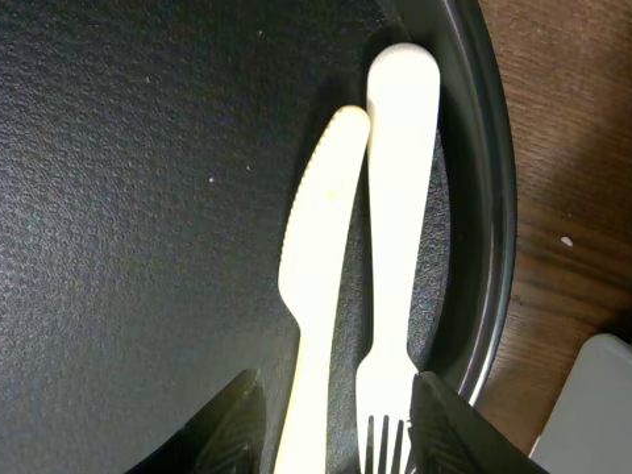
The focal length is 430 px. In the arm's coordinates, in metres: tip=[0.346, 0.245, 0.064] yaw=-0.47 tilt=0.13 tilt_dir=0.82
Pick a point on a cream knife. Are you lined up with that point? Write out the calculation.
Cream knife: pixel (320, 225)
Where the gripper would land: (331, 283)
Gap right in the image ≈ -0.003 m
Gap up in the image ≈ 0.022 m
Image right, in the arm's axes = (cos(yaw), sin(yaw)) = (cos(-0.47), sin(-0.47)) = (0.892, -0.453)
Image up, in the arm's axes = (-sin(yaw), cos(yaw)) = (0.453, 0.892)
Move = gap right * image right + gap up * image up = -0.003 * (0.892, -0.453) + 0.022 * (0.453, 0.892) = (0.007, 0.021) m
Goal = tip + move = (0.346, 0.245) + (0.007, 0.021) = (0.353, 0.266) m
Length of the move = sqrt(0.007^2 + 0.021^2) = 0.022 m
Lined up (within 0.02 m)? 0.022 >= 0.02, so no
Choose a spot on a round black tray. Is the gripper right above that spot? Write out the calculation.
Round black tray: pixel (117, 198)
Where the gripper would land: (331, 283)
Gap right in the image ≈ -0.074 m
Gap up in the image ≈ 0.030 m
Image right, in the arm's axes = (cos(yaw), sin(yaw)) = (cos(-0.47), sin(-0.47)) = (0.892, -0.453)
Image up, in the arm's axes = (-sin(yaw), cos(yaw)) = (0.453, 0.892)
Move = gap right * image right + gap up * image up = -0.074 * (0.892, -0.453) + 0.030 * (0.453, 0.892) = (-0.052, 0.060) m
Goal = tip + move = (0.346, 0.245) + (-0.052, 0.060) = (0.294, 0.305) m
Length of the move = sqrt((-0.052)^2 + 0.060^2) = 0.079 m
Lined up (within 0.02 m)? 0.079 >= 0.02, so no
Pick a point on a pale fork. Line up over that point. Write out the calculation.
Pale fork: pixel (400, 198)
Where the gripper would land: (331, 283)
Gap right in the image ≈ 0.023 m
Gap up in the image ≈ 0.033 m
Image right, in the arm's axes = (cos(yaw), sin(yaw)) = (cos(-0.47), sin(-0.47)) = (0.892, -0.453)
Image up, in the arm's axes = (-sin(yaw), cos(yaw)) = (0.453, 0.892)
Move = gap right * image right + gap up * image up = 0.023 * (0.892, -0.453) + 0.033 * (0.453, 0.892) = (0.035, 0.019) m
Goal = tip + move = (0.346, 0.245) + (0.035, 0.019) = (0.381, 0.264) m
Length of the move = sqrt(0.035^2 + 0.019^2) = 0.040 m
Lined up already (within 0.02 m)? 0.040 >= 0.02, so no
